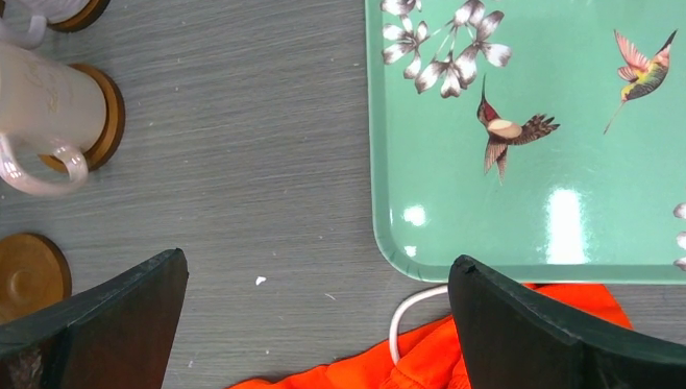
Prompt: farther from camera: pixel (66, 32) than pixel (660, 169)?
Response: Yes.

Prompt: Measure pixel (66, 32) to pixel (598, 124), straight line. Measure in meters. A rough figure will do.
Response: 0.50 meters.

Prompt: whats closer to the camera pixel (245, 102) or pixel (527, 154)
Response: Pixel (527, 154).

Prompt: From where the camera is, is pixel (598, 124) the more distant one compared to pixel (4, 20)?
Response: No.

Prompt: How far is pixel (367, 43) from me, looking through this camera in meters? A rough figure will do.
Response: 0.38 meters.

